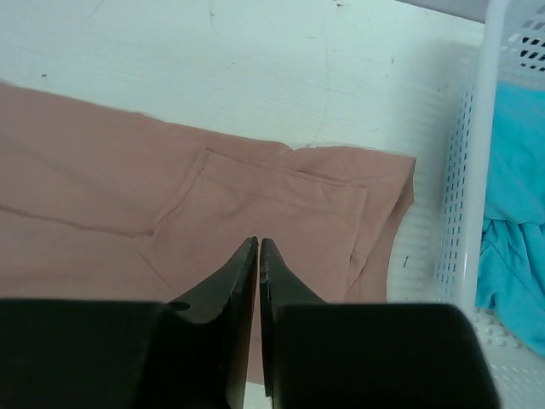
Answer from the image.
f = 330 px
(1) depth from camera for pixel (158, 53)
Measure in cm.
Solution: approximately 33.1 centimetres
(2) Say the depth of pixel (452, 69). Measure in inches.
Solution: approximately 14.0 inches
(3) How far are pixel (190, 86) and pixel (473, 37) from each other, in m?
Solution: approximately 0.311 metres
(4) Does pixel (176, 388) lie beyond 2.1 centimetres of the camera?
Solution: yep
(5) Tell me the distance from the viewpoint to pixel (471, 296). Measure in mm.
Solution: approximately 230 millimetres
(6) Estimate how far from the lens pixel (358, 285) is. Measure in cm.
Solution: approximately 32.7 centimetres
